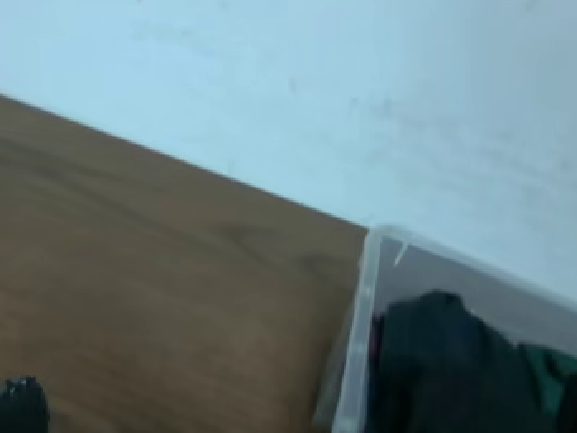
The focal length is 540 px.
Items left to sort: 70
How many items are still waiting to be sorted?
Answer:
There are 70 items left to sort.
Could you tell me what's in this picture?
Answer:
A blurry view shows a clear plastic bin with dark fabric-like items inside, sitting on a brown wood-look surface beside a pale wall.
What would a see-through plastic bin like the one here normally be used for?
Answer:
Storing and organising things.
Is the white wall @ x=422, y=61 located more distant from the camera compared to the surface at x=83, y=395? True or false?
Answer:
True
